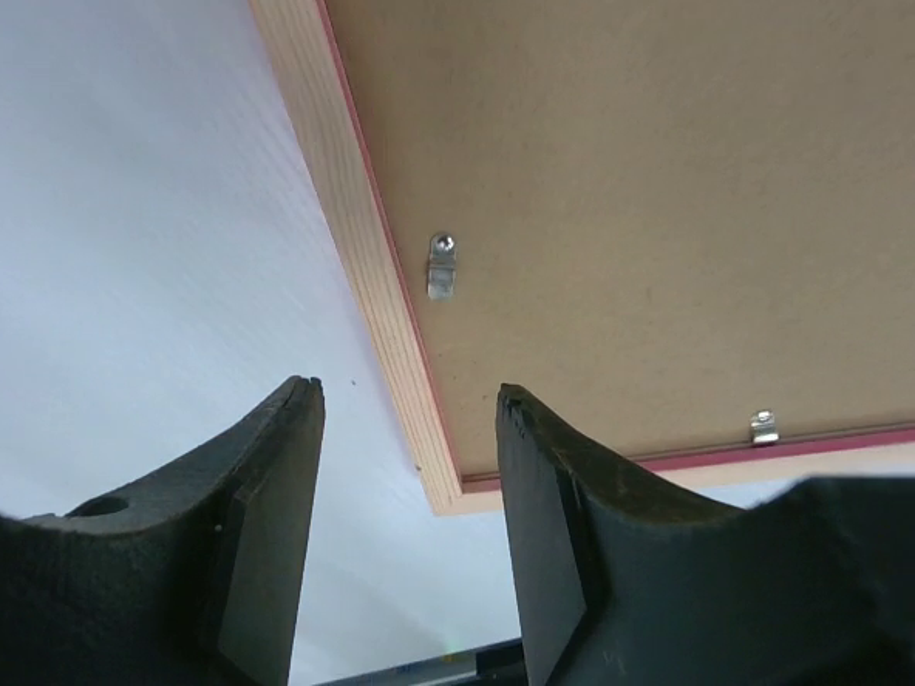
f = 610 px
The distance from the fingertips to the small metal clip located at column 442, row 244 is 2.0 in.
